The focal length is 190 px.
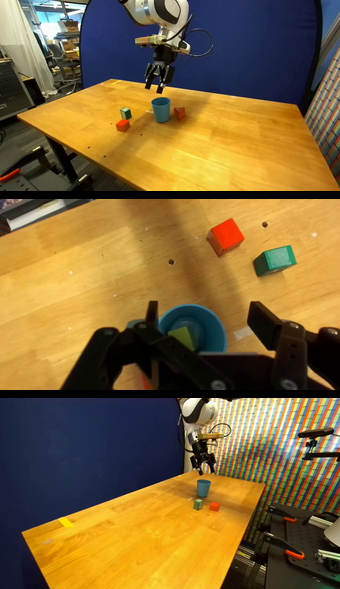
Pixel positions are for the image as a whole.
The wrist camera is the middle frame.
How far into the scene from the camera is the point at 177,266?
12.12 inches

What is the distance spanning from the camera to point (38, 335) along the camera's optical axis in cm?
30.3

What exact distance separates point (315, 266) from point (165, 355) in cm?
31.6

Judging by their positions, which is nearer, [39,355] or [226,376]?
[226,376]

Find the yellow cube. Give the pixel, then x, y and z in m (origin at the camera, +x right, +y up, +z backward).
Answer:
[182,336], at (0.014, -0.051, -0.243)

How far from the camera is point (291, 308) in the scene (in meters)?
0.291

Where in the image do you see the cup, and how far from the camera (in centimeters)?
(214, 329), 23.7 centimeters

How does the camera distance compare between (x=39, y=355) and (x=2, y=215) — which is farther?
(x=2, y=215)

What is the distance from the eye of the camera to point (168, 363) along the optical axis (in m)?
0.084

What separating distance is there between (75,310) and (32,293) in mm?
78

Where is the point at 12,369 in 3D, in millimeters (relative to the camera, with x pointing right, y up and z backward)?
(-241, -114, -297)

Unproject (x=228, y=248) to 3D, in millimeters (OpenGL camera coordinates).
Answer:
(83, 69, -282)

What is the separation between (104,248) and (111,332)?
243 millimetres

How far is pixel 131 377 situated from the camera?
28.5 cm

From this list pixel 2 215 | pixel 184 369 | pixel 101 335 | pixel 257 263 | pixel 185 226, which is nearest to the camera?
pixel 184 369

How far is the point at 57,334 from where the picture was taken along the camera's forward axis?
0.302m

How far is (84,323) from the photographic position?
0.302m

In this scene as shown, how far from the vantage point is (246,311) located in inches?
11.55

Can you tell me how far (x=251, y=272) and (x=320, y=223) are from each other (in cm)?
13.5
